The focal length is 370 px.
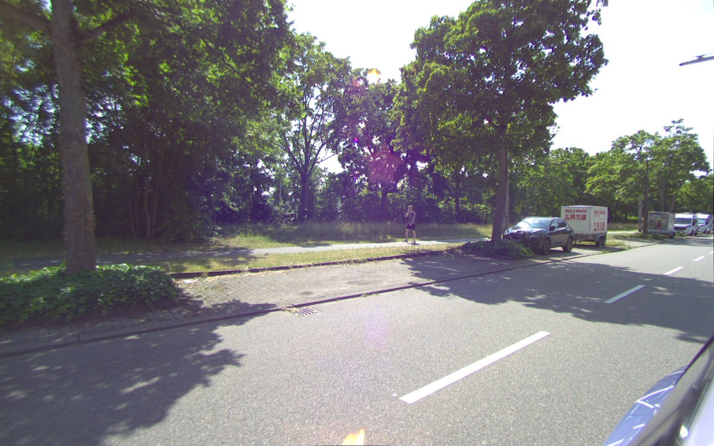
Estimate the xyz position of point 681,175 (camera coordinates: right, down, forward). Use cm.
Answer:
(2869, -364, 3220)

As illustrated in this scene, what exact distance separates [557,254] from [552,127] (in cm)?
521

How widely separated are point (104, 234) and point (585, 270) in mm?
17505

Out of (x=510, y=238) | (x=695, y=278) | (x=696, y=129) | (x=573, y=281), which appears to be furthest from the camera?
(x=696, y=129)

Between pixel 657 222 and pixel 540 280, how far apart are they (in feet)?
114

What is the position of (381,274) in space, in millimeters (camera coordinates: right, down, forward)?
(778, 1413, 9678)

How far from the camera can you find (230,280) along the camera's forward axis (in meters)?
8.12

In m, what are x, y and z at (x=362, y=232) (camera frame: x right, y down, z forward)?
(0.56, 0.69, 20.14)

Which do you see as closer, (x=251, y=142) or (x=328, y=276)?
(x=328, y=276)

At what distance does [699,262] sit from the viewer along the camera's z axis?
44.8 feet

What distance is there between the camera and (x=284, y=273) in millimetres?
9157

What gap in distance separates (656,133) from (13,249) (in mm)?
49805

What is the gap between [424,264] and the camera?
11.5m

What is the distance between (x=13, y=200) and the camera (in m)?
11.8

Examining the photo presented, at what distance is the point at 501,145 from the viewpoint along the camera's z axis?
13.8 m

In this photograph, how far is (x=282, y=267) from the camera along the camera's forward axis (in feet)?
31.8

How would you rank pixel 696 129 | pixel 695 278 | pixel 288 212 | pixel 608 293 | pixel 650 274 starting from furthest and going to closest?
pixel 696 129, pixel 288 212, pixel 650 274, pixel 695 278, pixel 608 293

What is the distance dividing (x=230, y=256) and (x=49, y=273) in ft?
16.4

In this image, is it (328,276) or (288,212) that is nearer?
(328,276)

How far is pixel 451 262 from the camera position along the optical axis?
39.8 ft

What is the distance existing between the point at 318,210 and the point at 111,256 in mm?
22355

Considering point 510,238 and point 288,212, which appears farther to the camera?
point 288,212

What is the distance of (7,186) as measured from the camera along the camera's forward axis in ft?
43.7
